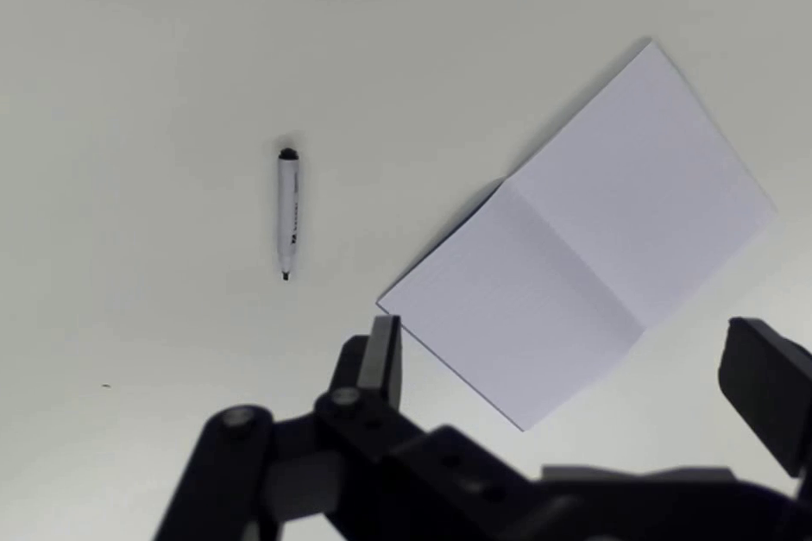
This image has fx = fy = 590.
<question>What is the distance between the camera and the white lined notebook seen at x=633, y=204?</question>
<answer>Depth: 57.0 centimeters.</answer>
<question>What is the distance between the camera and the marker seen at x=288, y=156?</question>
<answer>Depth: 50.4 centimeters.</answer>
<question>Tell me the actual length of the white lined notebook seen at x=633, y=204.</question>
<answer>34.5 centimeters, roughly.</answer>
